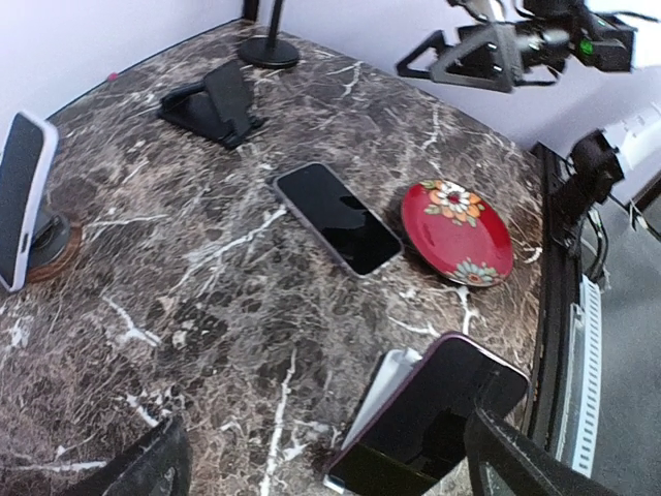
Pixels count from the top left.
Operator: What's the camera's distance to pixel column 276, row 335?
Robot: 11.7 in
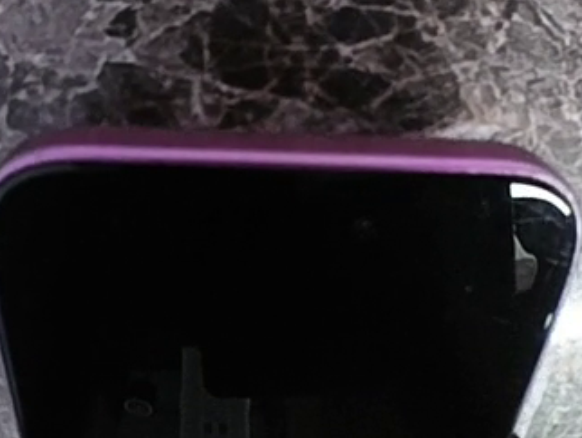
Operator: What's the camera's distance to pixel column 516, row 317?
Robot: 3.3 in
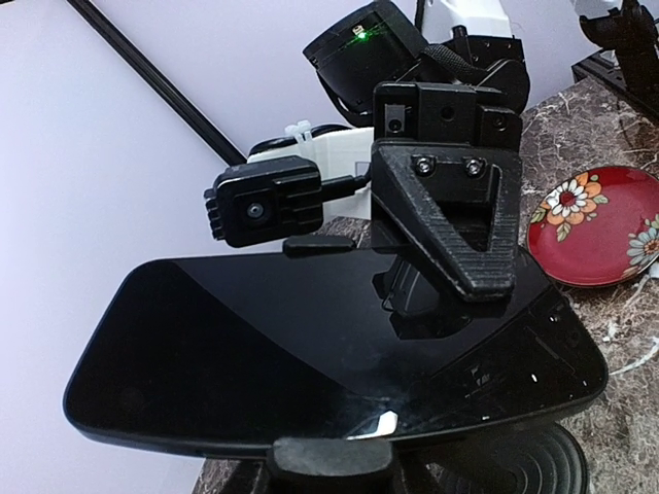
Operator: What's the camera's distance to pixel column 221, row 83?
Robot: 27.9 in
